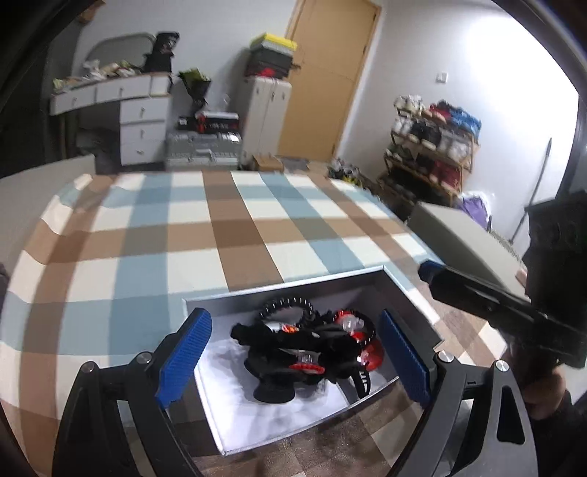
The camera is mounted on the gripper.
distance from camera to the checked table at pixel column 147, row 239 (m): 0.246
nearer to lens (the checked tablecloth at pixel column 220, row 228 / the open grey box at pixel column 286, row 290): open grey box
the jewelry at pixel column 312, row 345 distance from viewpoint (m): 0.147
